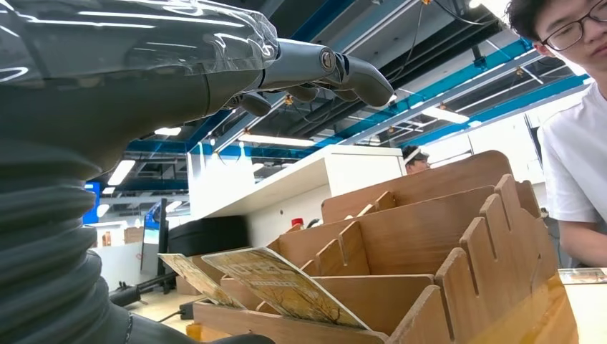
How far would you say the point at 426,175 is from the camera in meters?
0.231

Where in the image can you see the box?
(430,236)

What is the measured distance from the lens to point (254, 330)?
0.159 metres
